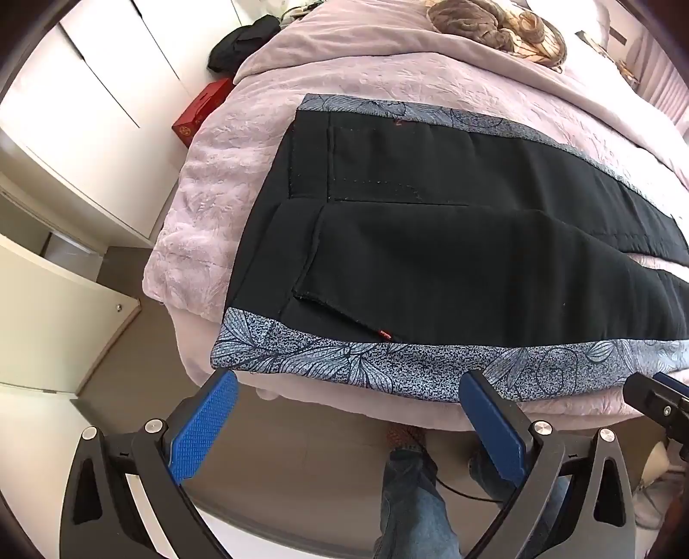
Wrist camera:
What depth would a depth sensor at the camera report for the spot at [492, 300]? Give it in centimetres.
approx. 19 centimetres
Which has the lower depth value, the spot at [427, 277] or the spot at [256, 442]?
the spot at [427, 277]
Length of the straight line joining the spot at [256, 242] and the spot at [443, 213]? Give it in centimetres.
approx. 17 centimetres
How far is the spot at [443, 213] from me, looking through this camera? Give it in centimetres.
approx. 21 centimetres
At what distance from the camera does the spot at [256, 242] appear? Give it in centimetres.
approx. 22 centimetres
